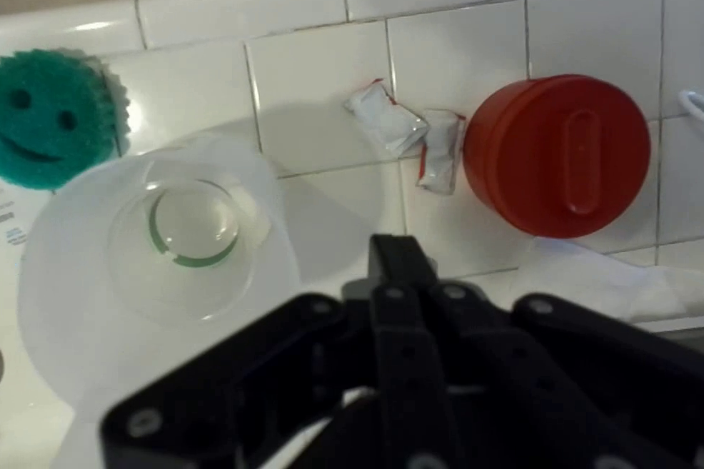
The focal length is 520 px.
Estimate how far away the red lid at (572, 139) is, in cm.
36.2
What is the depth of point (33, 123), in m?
0.367
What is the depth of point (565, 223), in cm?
38.4
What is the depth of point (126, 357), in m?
0.300
